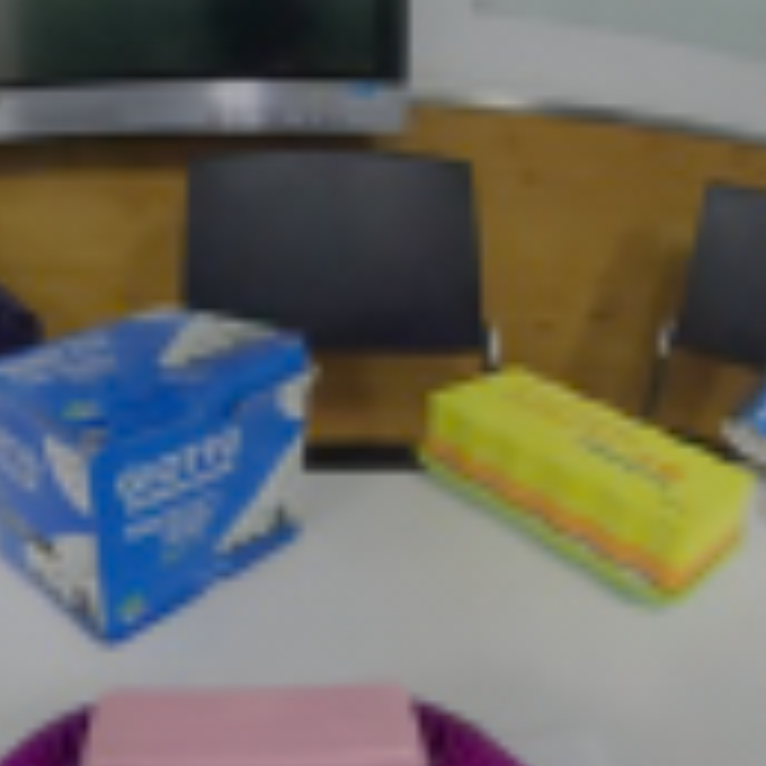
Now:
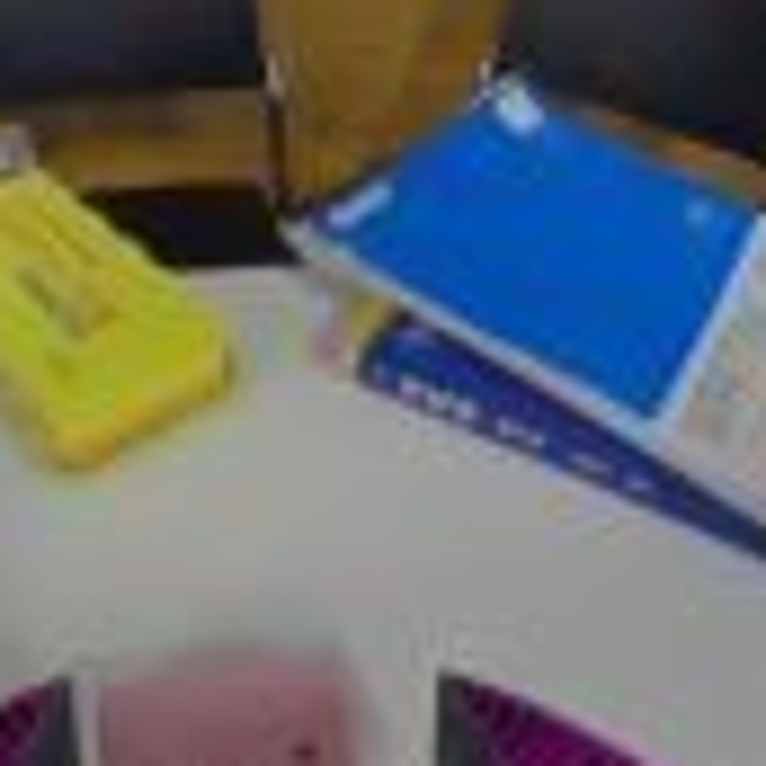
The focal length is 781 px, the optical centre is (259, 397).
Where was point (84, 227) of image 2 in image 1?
[597, 412]
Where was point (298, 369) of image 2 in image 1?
[760, 528]
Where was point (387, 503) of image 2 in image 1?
out of view
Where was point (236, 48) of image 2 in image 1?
[458, 315]
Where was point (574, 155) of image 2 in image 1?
out of view
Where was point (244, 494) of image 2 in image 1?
out of view
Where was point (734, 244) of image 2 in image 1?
out of view
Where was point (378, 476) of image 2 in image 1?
out of view
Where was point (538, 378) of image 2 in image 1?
out of view
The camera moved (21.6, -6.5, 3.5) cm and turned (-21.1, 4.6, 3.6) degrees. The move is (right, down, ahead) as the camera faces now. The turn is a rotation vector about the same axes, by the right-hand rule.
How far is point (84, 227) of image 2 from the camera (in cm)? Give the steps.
Same point in image 1: (597, 412)
Lens distortion: too large to triangulate
Depth by eye ≈ 32.7 cm
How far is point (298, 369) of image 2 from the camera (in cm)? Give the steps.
Same point in image 1: (760, 528)
Lens distortion: too large to triangulate
Depth by eye ≈ 32.4 cm
